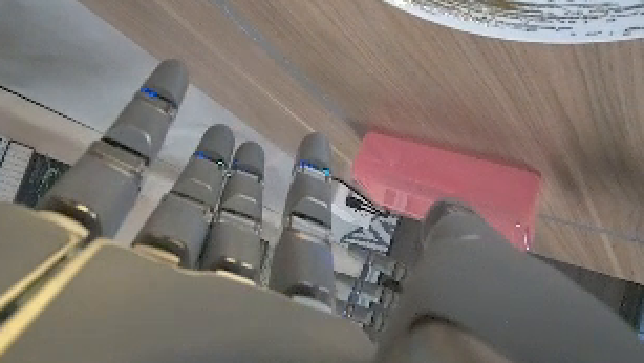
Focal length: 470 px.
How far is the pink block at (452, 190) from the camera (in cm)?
51.5
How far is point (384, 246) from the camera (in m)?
1.16
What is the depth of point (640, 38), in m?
0.26
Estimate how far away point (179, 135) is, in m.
0.75
